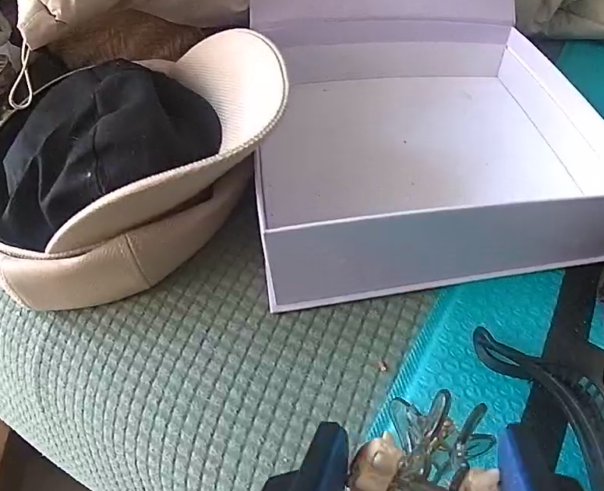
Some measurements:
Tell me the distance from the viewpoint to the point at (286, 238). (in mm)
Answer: Approx. 214 millimeters
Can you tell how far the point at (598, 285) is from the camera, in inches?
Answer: Approx. 10 inches
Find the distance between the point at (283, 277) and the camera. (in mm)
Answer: Approx. 233 millimeters
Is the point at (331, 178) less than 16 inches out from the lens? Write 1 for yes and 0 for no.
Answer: 1
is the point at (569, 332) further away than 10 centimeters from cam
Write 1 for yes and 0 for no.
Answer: 1
